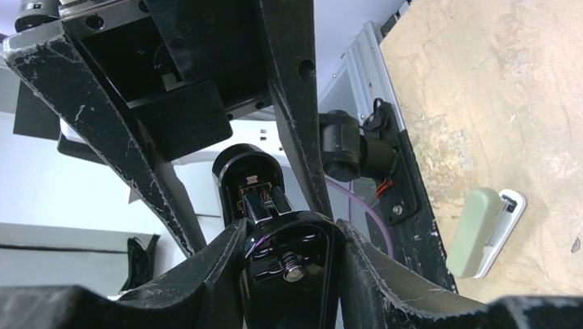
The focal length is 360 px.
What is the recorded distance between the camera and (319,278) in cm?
11.2

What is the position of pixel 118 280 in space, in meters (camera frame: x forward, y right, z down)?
(2.393, -1.185, 0.797)

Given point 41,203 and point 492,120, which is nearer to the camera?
point 492,120

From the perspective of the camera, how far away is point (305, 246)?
0.354 ft

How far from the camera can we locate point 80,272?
7.674 ft

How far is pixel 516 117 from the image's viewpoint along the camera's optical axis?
38.2cm

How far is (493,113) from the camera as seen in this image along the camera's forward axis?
0.409 metres

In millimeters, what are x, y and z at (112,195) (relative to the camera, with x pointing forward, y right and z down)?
(2587, -1305, 231)

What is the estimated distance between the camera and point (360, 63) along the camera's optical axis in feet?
2.245

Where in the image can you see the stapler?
(291, 299)

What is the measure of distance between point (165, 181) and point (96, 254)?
2.684m

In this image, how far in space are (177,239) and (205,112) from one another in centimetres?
6.0

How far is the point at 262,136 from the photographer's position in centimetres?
47.0

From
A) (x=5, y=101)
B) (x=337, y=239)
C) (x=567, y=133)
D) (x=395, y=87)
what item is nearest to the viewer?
(x=337, y=239)

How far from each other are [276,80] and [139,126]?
6.0 cm

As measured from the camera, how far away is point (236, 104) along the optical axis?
18.1 centimetres

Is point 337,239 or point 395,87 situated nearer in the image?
point 337,239

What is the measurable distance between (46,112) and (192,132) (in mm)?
1149
